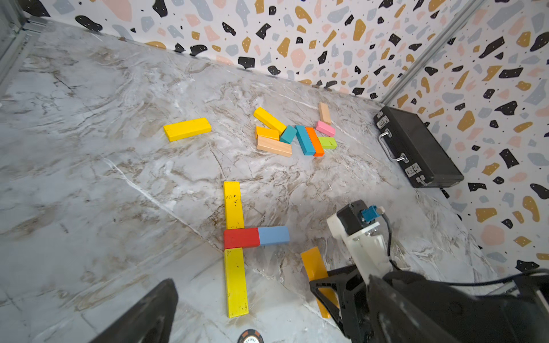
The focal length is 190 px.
Find the depth of the spot at (x=344, y=105).
Answer: 29 inches
Find the depth of the spot at (x=168, y=265).
Answer: 11 inches
Find the depth of the spot at (x=469, y=201).
Answer: 26 inches
